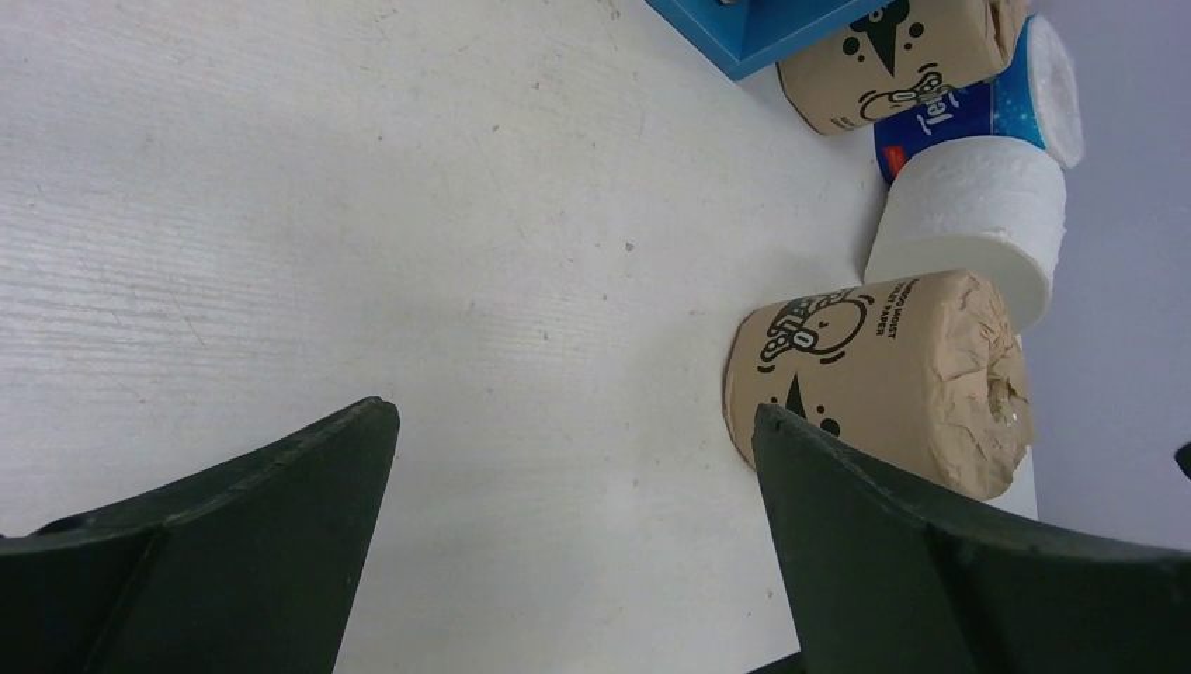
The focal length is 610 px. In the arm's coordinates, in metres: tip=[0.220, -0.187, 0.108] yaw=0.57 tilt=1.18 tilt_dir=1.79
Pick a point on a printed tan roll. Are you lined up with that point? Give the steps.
Printed tan roll: pixel (886, 358)
Where the gripper would land if lowered vertically: (407, 423)
Gap right in the image ~ 0.174 m
Gap up in the image ~ 0.031 m
Image right, in the arm's axes = (cos(yaw), sin(yaw)) = (cos(0.57), sin(0.57)) = (0.842, 0.540)
Image up, in the arm's axes = (-sin(yaw), cos(yaw)) = (-0.540, 0.842)
Move = gap right * image right + gap up * image up = 0.174 * (0.842, 0.540) + 0.031 * (-0.540, 0.842) = (0.130, 0.120) m
New position = tip + move = (0.220, -0.187) + (0.130, 0.120) = (0.350, -0.067) m
Length of the move = sqrt(0.130**2 + 0.120**2) = 0.177 m
Lined up (within 0.02 m)? 0.177 >= 0.02, so no
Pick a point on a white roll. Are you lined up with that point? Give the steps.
White roll: pixel (974, 216)
Where the gripper would land if lowered vertically: (407, 423)
Gap right in the image ~ 0.319 m
Gap up in the image ~ 0.136 m
Image right, in the arm's axes = (cos(yaw), sin(yaw)) = (cos(0.57), sin(0.57)) = (0.842, 0.540)
Image up, in the arm's axes = (-sin(yaw), cos(yaw)) = (-0.540, 0.842)
Move = gap right * image right + gap up * image up = 0.319 * (0.842, 0.540) + 0.136 * (-0.540, 0.842) = (0.195, 0.287) m
New position = tip + move = (0.220, -0.187) + (0.195, 0.287) = (0.415, 0.100) m
Length of the move = sqrt(0.195**2 + 0.287**2) = 0.347 m
Lined up (within 0.02 m)? 0.347 >= 0.02, so no
